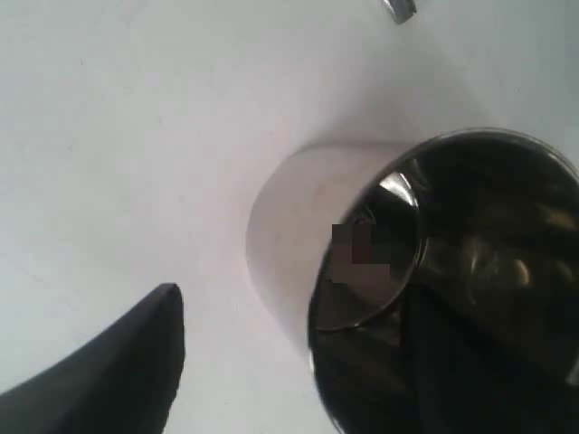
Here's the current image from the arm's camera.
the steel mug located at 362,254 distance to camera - 18.1 centimeters
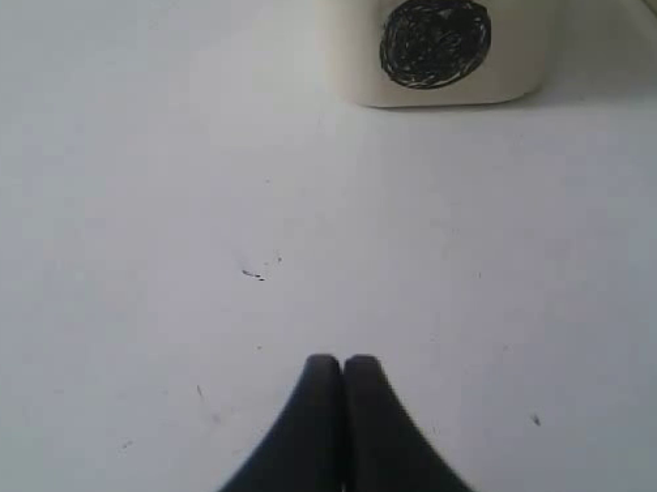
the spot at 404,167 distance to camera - 36.2 centimeters
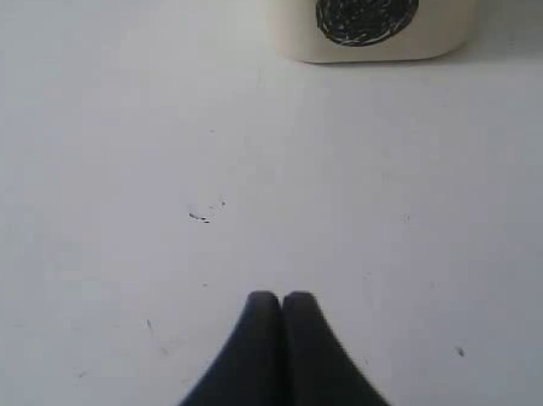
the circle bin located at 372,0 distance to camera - 35.7 centimeters
